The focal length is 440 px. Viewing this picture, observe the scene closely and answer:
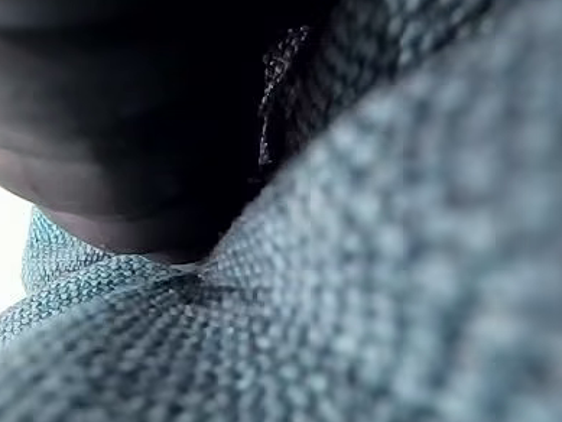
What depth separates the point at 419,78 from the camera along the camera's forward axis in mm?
55

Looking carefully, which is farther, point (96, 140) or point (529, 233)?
point (96, 140)

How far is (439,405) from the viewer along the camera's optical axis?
0.040m

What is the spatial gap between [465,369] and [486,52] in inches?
1.41

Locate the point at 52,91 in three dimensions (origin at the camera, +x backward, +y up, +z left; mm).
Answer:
(-58, 15, 28)

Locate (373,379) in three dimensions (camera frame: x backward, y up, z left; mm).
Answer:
(-41, -17, -9)

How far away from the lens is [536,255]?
44 mm

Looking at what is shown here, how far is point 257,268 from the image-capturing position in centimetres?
6.6

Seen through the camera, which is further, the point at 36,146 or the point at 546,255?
the point at 36,146

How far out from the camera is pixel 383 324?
43 millimetres

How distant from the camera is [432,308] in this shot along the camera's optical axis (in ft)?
0.151

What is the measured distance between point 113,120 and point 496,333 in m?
0.056

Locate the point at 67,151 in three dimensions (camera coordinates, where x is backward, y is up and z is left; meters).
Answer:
(-0.066, 0.008, 0.031)

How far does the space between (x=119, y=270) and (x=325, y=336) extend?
0.054 metres

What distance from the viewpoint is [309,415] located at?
4.0 centimetres

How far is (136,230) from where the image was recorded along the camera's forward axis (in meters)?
0.077

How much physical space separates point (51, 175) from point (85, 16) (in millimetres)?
29

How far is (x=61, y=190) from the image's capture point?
72 millimetres

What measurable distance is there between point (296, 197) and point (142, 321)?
0.028 meters
